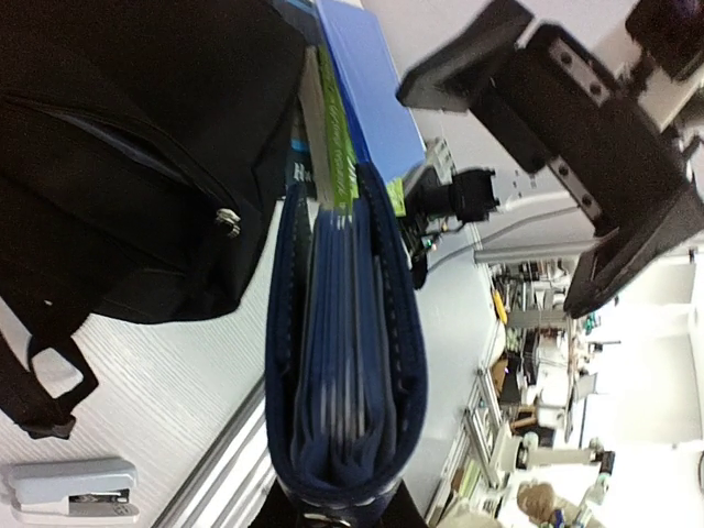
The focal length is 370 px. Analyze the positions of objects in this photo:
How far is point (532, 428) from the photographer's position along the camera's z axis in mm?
3446

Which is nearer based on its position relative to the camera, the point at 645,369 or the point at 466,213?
the point at 466,213

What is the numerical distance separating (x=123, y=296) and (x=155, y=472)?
179 mm

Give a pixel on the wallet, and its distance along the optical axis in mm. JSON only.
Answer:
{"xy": [347, 364], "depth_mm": 62}

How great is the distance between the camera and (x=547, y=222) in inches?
29.78

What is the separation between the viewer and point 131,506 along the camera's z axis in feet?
0.72

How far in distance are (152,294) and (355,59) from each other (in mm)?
323

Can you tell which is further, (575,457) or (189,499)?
(575,457)

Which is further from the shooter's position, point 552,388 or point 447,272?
point 552,388

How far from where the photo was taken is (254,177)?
0.29 m

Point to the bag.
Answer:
[133,132]

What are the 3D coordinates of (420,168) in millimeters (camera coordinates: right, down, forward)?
(143, -162, 667)

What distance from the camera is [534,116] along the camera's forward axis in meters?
0.16

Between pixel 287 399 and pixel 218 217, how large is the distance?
0.541 feet

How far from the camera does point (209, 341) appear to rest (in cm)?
32.4

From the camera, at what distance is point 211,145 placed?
0.26 m

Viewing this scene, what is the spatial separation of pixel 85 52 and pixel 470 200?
1.737ft

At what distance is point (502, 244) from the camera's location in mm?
854

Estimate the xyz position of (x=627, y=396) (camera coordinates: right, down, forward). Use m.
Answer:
(3.847, 1.882, 3.806)
